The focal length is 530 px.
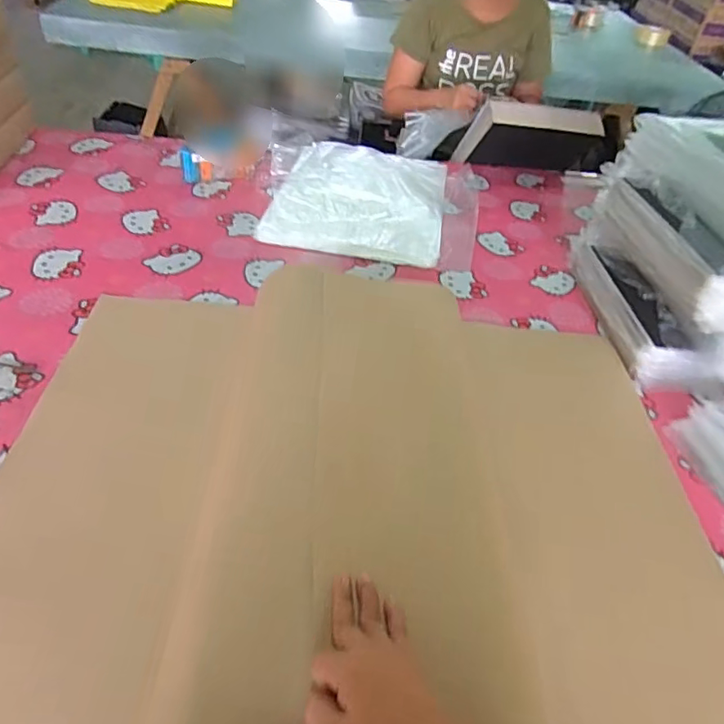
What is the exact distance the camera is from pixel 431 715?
312 millimetres

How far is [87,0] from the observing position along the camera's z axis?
6.185ft

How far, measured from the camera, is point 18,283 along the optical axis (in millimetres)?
776

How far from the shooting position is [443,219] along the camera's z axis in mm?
1011

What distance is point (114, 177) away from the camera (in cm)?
101.0

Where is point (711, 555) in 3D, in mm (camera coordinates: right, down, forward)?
(376, 208, 564)

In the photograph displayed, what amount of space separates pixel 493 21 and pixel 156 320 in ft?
3.868

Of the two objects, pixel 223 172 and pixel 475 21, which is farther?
pixel 475 21

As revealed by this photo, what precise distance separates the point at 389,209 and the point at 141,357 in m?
0.565

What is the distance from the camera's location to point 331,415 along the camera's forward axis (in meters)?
0.551

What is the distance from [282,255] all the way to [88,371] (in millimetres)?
368

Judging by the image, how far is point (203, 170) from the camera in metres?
1.032

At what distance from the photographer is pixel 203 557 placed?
465mm

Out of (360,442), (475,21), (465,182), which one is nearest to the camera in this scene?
(360,442)

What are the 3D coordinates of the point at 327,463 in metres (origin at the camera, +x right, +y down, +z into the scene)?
(-0.034, 0.099, 0.511)

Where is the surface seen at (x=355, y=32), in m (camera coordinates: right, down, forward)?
(-0.033, -1.572, 2.503)

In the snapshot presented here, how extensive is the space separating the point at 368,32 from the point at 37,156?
6.513ft

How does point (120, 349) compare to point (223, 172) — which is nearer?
point (120, 349)

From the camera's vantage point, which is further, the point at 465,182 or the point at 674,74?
the point at 674,74

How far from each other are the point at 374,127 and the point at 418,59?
3.240 feet

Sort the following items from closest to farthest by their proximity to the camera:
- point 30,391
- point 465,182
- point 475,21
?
1. point 30,391
2. point 465,182
3. point 475,21

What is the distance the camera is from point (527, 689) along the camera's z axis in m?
0.443

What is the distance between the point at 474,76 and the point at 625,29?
4.801 feet
